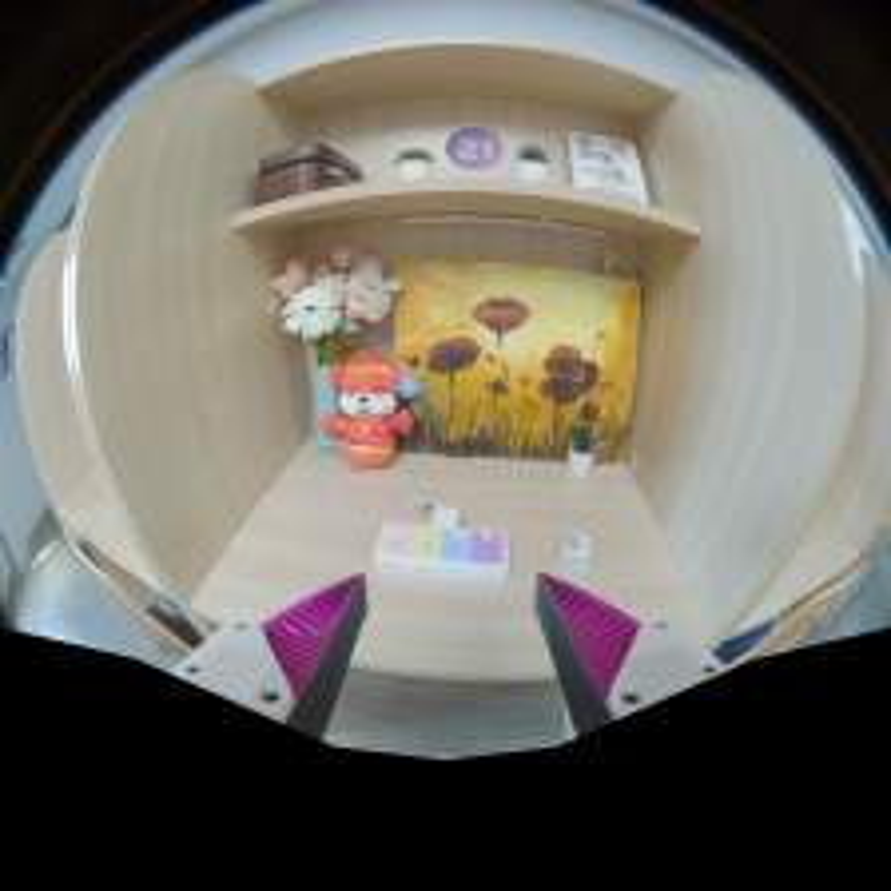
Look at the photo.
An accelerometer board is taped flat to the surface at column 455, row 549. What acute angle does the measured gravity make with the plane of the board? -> Roughly 87 deg.
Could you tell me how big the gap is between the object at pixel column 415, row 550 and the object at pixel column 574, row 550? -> Roughly 3.2 inches.
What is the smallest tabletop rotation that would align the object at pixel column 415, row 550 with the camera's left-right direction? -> Roughly 4 deg.
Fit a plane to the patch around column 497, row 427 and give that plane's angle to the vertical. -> Roughly 10 deg.
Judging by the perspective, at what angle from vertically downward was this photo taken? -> Roughly 60 deg.
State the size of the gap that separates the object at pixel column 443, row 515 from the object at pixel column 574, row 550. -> Roughly 6.2 inches.
